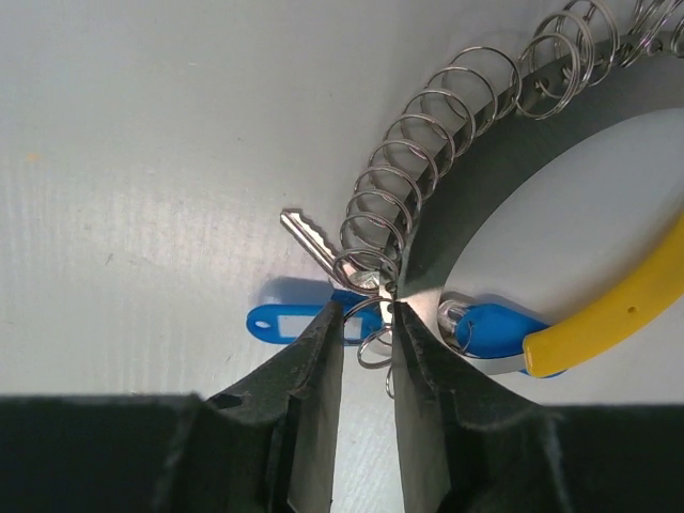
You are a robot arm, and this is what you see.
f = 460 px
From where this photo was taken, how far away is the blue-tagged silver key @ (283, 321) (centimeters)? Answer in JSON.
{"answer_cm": 16.5}
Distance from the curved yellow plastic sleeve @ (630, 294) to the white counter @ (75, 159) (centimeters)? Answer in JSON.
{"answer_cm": 19.3}
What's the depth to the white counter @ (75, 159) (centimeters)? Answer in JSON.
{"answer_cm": 15.7}
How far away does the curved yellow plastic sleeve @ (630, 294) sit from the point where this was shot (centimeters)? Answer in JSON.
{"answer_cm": 15.2}
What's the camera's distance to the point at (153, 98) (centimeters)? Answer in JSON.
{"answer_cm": 14.6}
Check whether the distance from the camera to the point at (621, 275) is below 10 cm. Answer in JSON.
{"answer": false}
